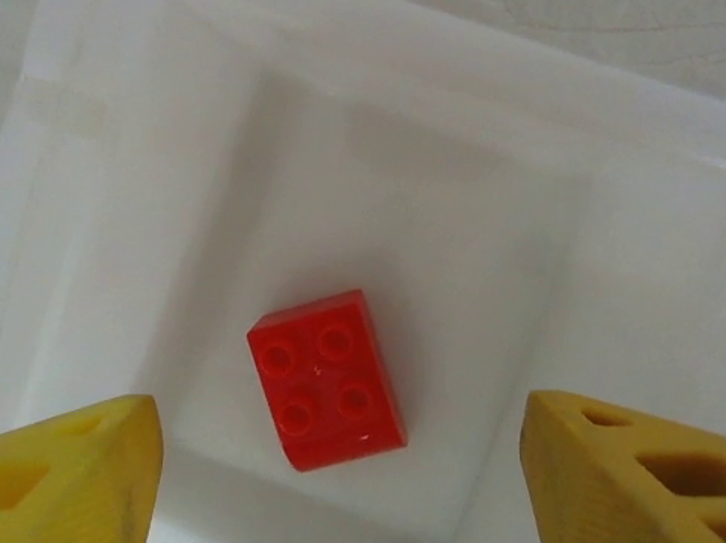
**tcp to the small red plastic brick along the approach axis, how far
[inches] Number only.**
2

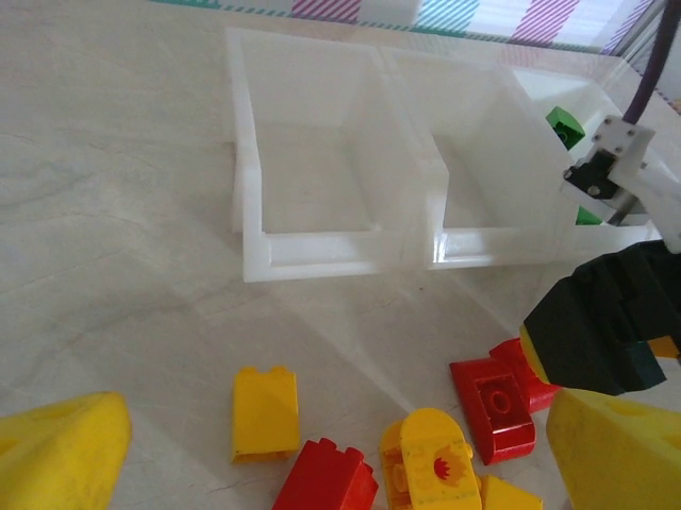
**tcp to the red lego located at column 497, row 417 along the approach axis, how far
[inches] Number only.**
4

